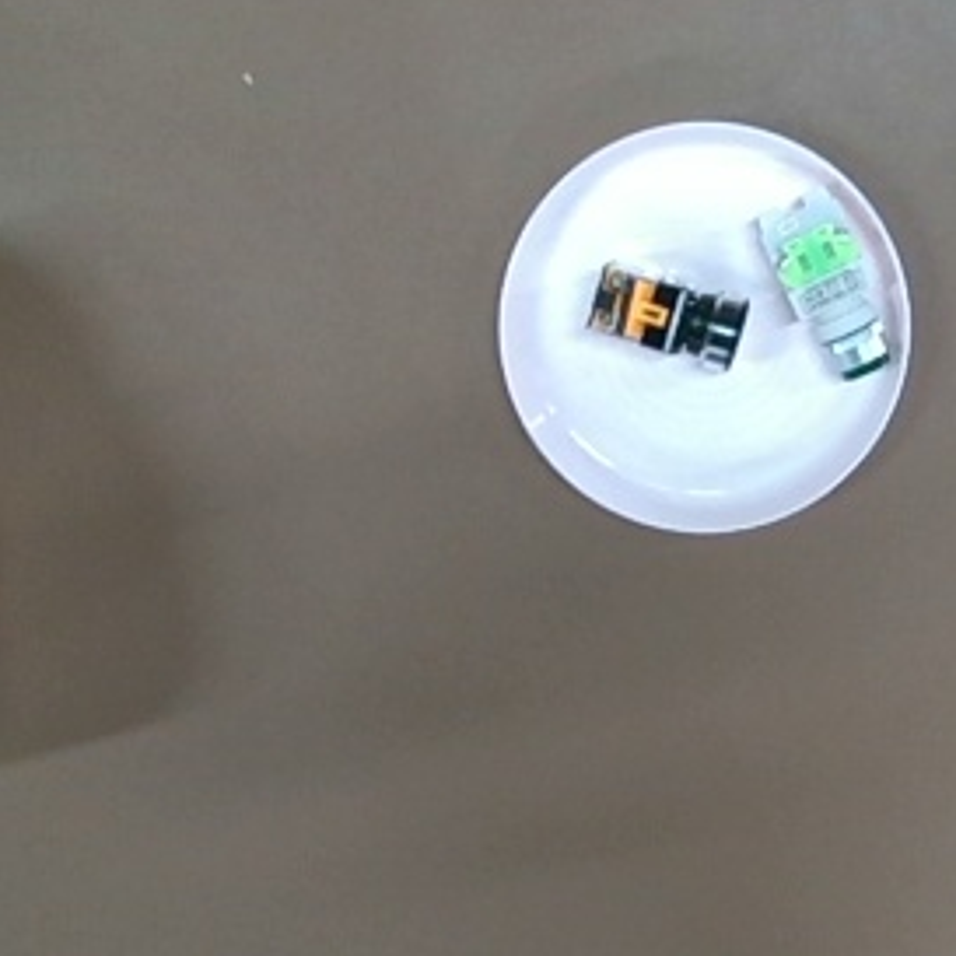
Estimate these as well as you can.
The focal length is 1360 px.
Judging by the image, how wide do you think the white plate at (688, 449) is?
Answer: 18.3 cm.
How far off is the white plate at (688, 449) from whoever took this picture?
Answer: 63.4 cm.
